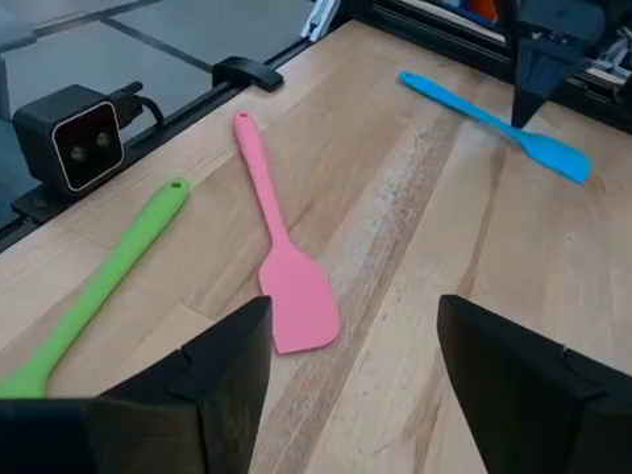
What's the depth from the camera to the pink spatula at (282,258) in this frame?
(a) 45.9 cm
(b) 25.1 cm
(b) 25.1 cm
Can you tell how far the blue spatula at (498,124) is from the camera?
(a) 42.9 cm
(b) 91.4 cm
(a) 42.9 cm
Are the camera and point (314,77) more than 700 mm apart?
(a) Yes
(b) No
(b) No
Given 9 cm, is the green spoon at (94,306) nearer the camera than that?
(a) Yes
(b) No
(b) No
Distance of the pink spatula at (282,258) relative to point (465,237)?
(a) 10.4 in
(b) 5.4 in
(b) 5.4 in
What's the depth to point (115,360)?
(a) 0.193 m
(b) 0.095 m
(a) 0.193 m
